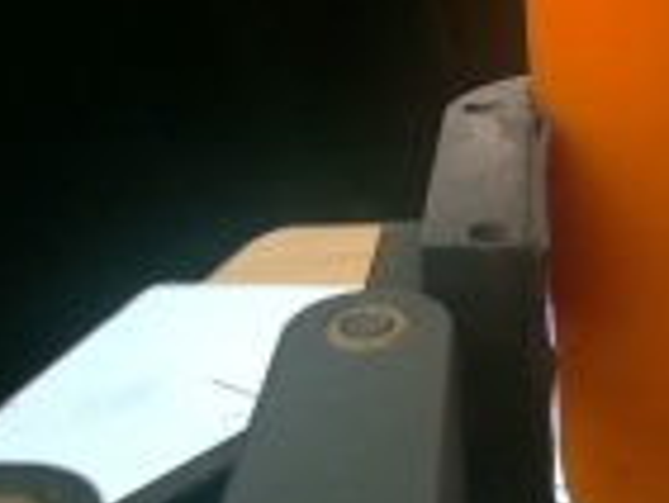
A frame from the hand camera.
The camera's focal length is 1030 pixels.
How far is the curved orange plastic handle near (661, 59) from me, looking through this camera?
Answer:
about 83 millimeters
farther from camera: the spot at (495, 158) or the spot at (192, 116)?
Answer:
the spot at (192, 116)
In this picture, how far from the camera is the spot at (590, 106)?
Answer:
about 87 millimeters
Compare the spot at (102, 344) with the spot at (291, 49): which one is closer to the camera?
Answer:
the spot at (102, 344)
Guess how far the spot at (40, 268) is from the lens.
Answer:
about 1503 millimeters
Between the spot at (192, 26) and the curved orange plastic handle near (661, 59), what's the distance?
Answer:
about 1494 millimeters
